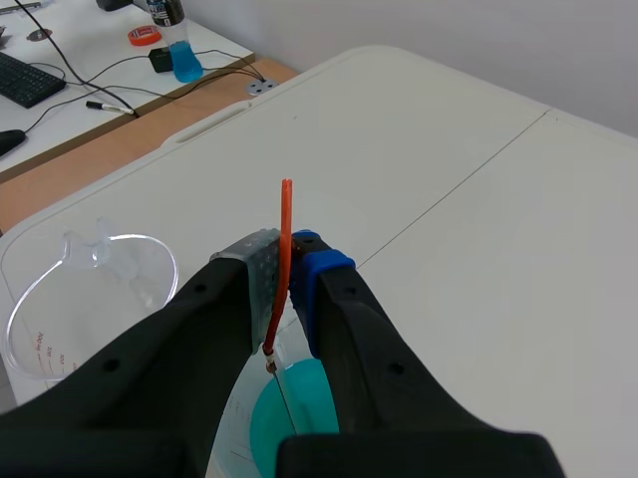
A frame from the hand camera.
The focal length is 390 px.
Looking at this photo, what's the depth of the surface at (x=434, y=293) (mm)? 300 mm
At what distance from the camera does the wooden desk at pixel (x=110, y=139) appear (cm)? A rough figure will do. 83 cm
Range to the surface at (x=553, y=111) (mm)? 425 mm
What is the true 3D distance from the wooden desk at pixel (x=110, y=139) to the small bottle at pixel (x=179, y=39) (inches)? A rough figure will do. 11 in
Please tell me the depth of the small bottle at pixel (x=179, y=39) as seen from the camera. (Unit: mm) 883 mm
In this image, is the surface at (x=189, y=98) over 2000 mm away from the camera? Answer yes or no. No
